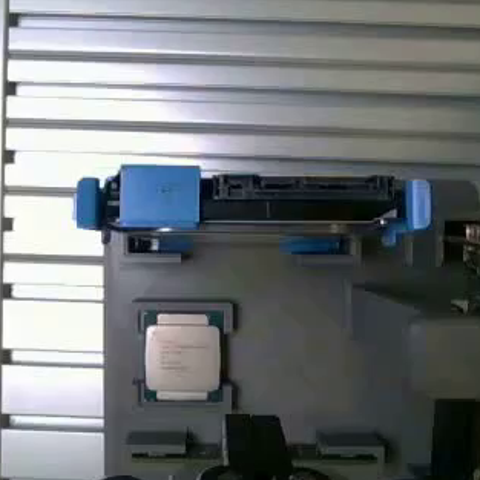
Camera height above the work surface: 0.359m
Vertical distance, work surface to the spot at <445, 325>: 0.145m
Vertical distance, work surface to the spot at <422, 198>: 0.167m
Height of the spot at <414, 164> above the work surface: 0.000m
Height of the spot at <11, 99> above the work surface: 0.000m
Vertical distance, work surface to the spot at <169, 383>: 0.023m
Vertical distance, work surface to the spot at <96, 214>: 0.164m
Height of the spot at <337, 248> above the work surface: 0.038m
